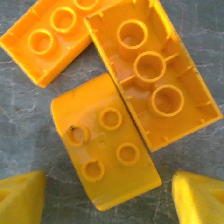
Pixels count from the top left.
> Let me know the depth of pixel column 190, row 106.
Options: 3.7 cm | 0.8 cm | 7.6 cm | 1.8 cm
7.6 cm
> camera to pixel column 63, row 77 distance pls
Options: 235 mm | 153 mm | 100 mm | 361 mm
100 mm
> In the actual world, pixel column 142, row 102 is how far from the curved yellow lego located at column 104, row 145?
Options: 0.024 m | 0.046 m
0.024 m
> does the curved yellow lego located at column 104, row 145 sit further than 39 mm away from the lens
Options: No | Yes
Yes
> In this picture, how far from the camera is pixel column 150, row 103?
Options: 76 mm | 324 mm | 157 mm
76 mm
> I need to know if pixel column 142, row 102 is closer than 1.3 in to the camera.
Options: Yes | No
No
